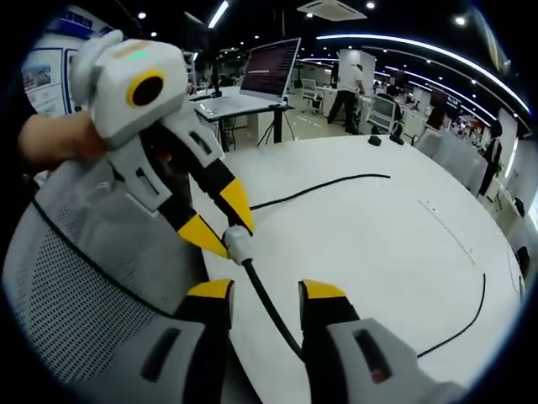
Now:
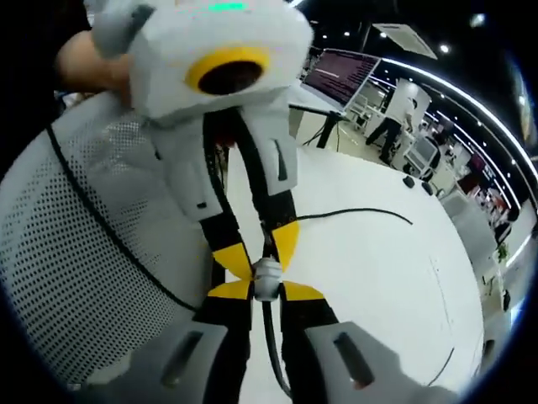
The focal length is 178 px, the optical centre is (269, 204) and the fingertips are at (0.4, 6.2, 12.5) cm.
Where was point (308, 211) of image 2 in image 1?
[274, 197]
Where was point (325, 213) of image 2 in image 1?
[292, 195]
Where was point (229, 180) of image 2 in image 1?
[192, 195]
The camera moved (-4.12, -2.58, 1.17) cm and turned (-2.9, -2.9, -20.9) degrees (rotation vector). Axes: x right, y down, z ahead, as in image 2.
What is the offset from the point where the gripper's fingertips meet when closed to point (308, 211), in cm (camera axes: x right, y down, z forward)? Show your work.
In image 1: (274, 197)
Lens distortion: small
Without the rotation = (274, 197) rotated by (2.9, 2.9, 20.9) degrees = (287, 192)
Shift in x = 287 - 308 = -21 px
Pixels from centre = 287 - 269 = 18 px
Depth = (focal length * move right - pixels from centre * move ahead) / shift = (178 * (-4.12) - 18 * 1.17) / (-21) = (-733.36 - 21.06) / (-21) = -754.42 / (-21) = 35.9 cm
Right of the camera ~ 8.0 cm
Down from the camera ~ 1.5 cm
Offset = (right, down, depth) - fingertips = (8.0, 1.5, 35.9) - (0.4, 6.2, 12.5) = (7.6, -4.7, 23.4) cm
Between the fingers? no
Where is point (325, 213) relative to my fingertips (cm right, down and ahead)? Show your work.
In image 1: (292, 195)
Lens distortion: small
Without the rotation = (292, 195) rotated by (2.9, 2.9, 20.9) degrees = (304, 197)
Shift in x = 304 - 325 = -21 px
Pixels from centre = 304 - 269 = 35 px
Depth = (focal length * move right - pixels from centre * move ahead) / shift = (178 * (-4.12) - 35 * 1.17) / (-21) = (-733.36 - 40.95) / (-21) = -774.31 / (-21) = 36.9 cm
Right of the camera ~ 12.0 cm
Down from the camera ~ 1.9 cm
Offset = (right, down, depth) - fingertips = (12.0, 1.9, 36.9) - (0.4, 6.2, 12.5) = (11.6, -4.3, 24.4) cm
Between the fingers? no
